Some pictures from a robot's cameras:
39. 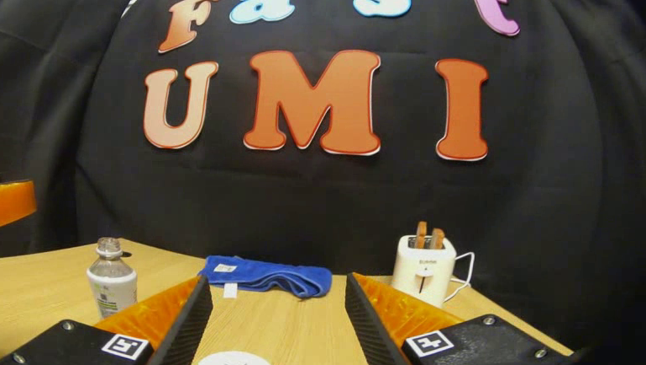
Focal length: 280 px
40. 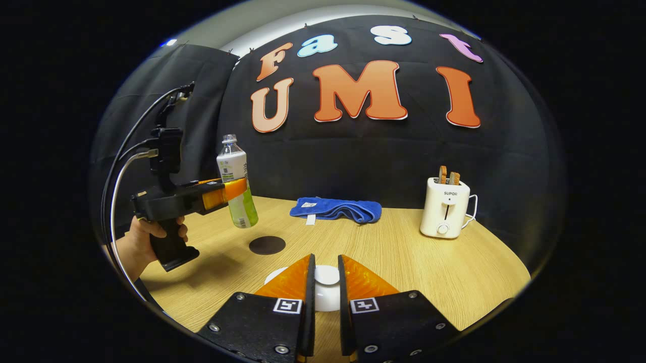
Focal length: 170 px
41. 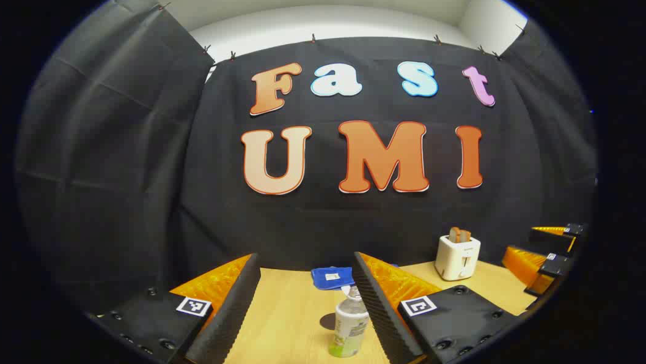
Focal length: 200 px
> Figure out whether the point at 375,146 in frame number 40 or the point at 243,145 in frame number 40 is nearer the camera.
point at 375,146 in frame number 40
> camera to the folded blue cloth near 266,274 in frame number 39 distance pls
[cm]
61.9
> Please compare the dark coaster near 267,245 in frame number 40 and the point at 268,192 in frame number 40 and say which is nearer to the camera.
dark coaster near 267,245 in frame number 40
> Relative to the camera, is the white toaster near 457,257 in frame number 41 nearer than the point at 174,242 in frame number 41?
Yes.
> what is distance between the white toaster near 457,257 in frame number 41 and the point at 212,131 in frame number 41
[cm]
119.7
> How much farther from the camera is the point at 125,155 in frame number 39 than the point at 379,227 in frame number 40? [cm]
30.1
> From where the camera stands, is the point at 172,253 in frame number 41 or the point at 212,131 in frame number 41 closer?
point at 172,253 in frame number 41
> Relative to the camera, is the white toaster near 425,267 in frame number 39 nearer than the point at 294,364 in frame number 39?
No.
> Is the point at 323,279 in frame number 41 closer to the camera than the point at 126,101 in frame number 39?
Yes.
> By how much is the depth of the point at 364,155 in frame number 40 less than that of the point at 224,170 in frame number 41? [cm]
19.4
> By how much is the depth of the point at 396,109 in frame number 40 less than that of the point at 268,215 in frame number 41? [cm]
25.4
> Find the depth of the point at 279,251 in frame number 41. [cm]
72.9
